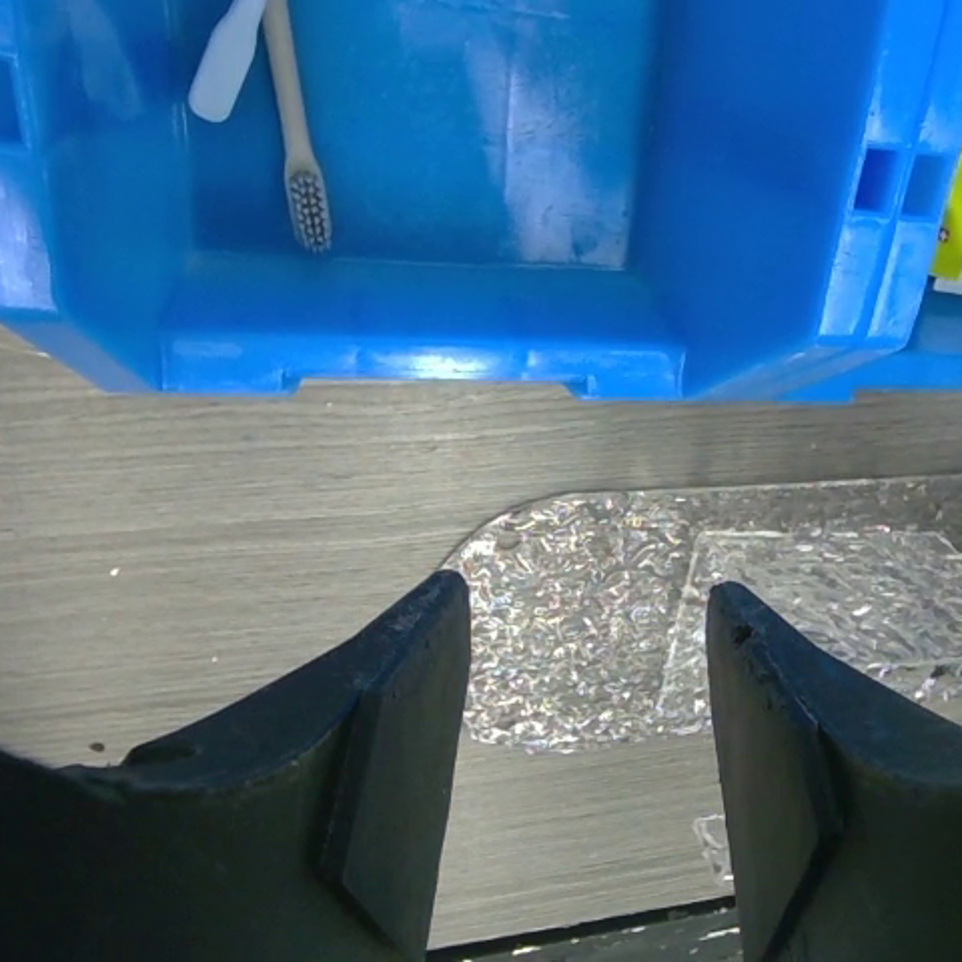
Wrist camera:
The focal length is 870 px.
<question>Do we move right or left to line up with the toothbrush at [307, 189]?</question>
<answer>Left</answer>
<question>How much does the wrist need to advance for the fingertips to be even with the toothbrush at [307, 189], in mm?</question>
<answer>About 121 mm</answer>
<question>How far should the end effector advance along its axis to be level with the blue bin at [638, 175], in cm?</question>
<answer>About 15.2 cm</answer>
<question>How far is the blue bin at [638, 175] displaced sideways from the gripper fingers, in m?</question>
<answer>0.014 m to the right</answer>
